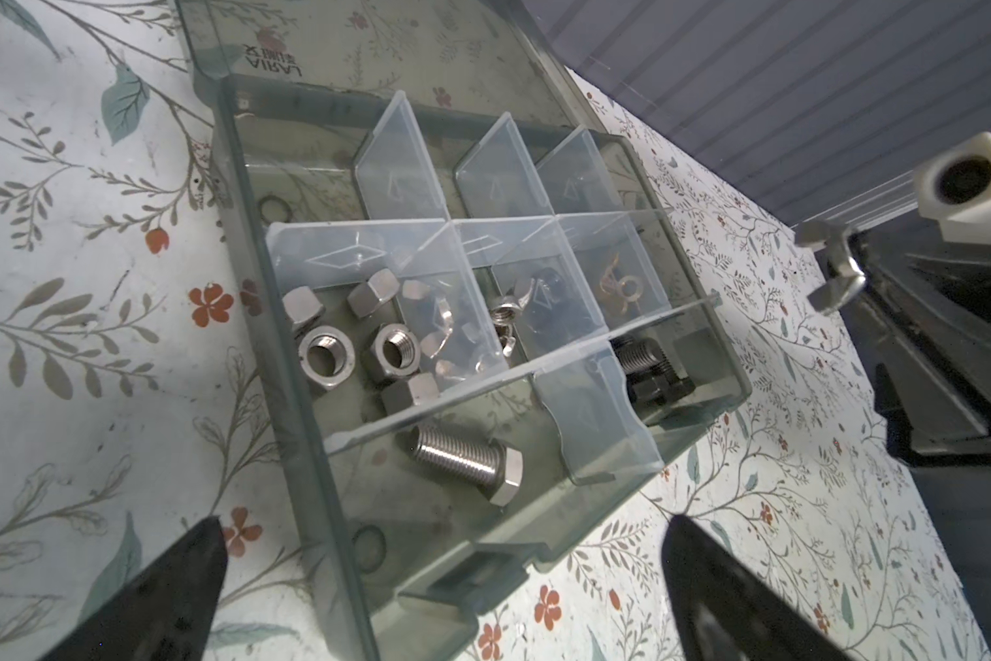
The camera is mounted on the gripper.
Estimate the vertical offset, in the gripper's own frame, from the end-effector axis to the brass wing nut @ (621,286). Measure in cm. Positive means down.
3.8

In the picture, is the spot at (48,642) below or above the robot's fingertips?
below

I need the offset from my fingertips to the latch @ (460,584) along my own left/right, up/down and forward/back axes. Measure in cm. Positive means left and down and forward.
[-0.6, 6.8, 3.2]

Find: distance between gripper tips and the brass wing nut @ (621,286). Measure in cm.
22.5

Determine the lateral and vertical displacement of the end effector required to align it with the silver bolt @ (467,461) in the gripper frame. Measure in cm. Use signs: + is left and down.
[-1.1, 5.9]

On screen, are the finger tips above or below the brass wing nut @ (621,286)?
below

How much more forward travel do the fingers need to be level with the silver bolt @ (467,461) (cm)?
7.6

